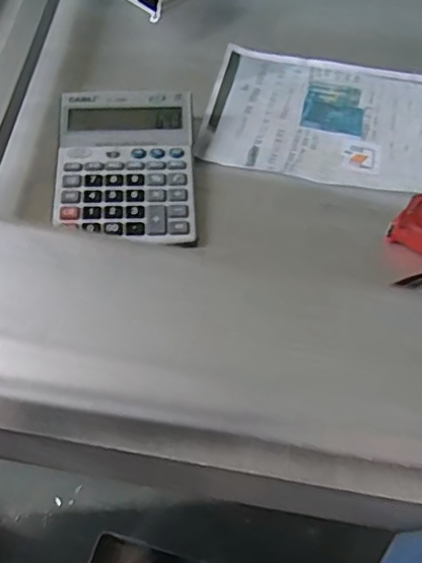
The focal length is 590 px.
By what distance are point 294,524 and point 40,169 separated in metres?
0.73

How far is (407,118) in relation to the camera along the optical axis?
0.72 metres

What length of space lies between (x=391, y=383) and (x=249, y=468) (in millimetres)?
160

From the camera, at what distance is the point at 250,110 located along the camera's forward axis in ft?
2.33

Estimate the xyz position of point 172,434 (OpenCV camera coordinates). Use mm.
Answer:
(-35, 139, 532)

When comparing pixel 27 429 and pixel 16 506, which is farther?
pixel 16 506

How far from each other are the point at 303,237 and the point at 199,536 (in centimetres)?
63.7

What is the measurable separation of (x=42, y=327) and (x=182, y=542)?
0.78 metres

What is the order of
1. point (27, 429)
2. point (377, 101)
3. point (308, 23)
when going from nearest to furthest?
1. point (27, 429)
2. point (377, 101)
3. point (308, 23)

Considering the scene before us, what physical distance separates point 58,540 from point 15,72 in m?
0.72

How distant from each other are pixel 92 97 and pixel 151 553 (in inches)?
25.05

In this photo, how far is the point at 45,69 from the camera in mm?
717

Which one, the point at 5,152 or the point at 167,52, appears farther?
the point at 167,52

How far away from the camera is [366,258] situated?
1.954 ft

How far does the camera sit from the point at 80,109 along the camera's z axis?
649mm

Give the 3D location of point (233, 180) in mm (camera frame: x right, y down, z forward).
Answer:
(23, -108, 643)

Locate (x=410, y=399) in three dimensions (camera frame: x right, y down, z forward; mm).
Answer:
(132, 78, 404)

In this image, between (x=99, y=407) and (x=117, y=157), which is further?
(x=117, y=157)

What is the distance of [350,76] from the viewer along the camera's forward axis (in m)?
0.76

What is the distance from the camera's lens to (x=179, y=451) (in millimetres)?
518

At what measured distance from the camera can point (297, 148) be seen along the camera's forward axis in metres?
0.68

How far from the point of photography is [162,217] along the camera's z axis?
1.935 ft

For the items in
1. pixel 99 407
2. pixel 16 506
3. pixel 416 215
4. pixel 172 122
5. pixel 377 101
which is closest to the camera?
pixel 99 407
